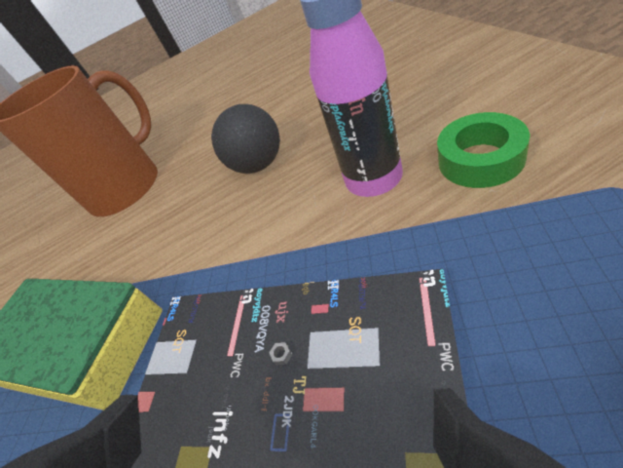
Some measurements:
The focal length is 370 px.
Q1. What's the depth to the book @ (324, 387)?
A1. That's 0.177 m.

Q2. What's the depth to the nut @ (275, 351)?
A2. That's 0.194 m.

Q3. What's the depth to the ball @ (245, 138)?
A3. That's 0.285 m.

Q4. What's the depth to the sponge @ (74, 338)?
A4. That's 0.214 m.

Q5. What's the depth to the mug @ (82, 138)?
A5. That's 0.305 m.

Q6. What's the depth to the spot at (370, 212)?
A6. That's 0.256 m.

